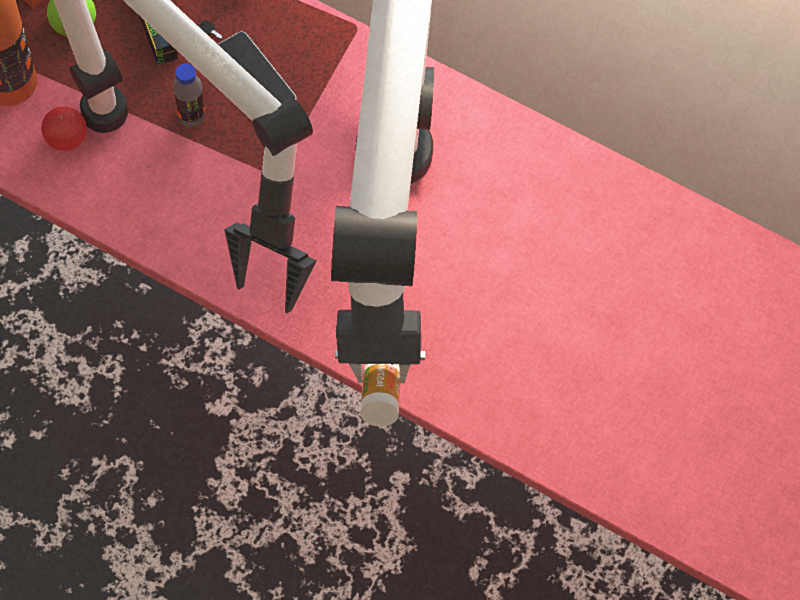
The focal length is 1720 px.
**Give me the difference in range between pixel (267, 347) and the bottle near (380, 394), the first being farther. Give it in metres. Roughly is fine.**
1.1

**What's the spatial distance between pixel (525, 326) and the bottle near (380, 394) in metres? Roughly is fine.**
0.4

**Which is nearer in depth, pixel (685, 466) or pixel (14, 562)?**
pixel (685, 466)

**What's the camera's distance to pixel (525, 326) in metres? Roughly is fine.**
2.6

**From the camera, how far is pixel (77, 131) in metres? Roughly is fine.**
2.7

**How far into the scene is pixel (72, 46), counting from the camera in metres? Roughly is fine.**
2.5

